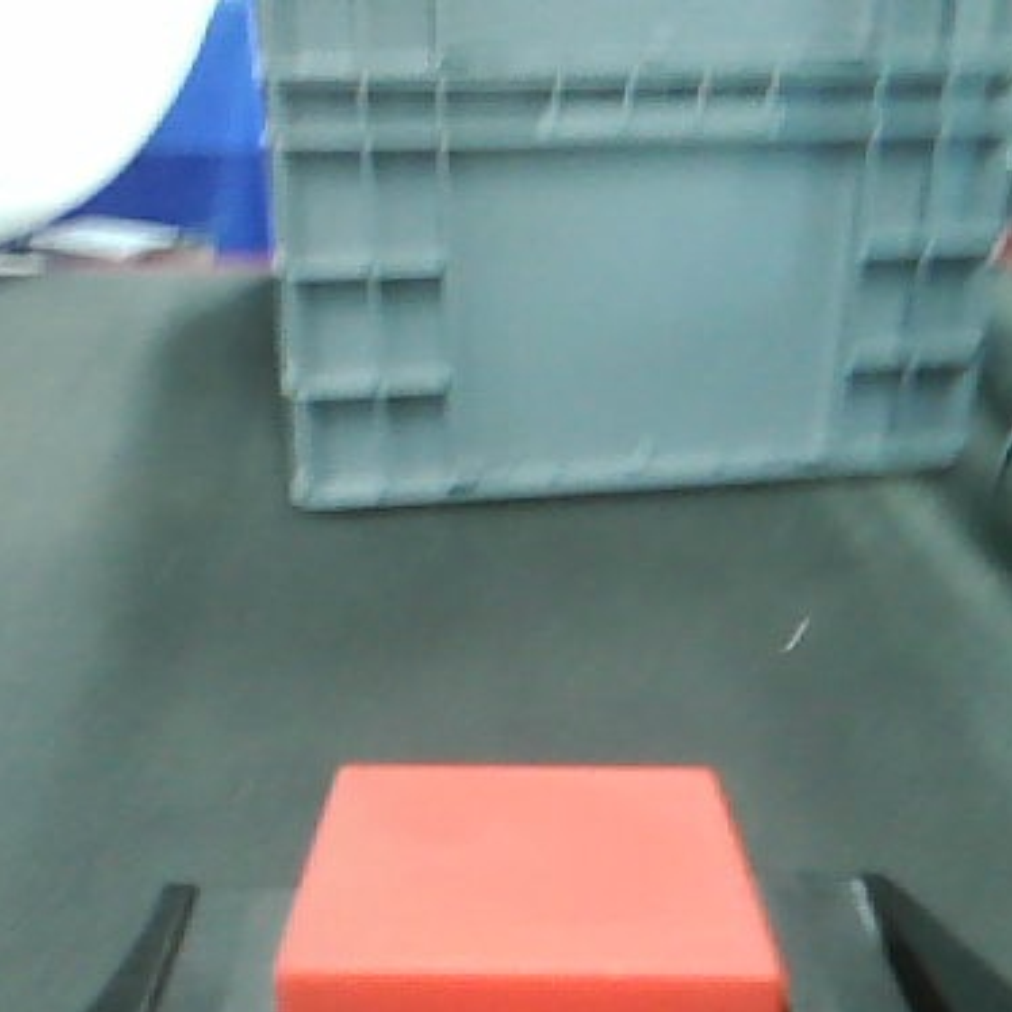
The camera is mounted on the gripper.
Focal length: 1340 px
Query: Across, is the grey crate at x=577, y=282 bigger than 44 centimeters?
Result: No
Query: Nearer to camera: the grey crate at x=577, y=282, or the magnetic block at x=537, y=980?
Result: magnetic block
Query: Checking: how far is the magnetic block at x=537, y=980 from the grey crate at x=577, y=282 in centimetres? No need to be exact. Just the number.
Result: 68
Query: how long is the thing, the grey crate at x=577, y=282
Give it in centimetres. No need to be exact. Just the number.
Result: 39
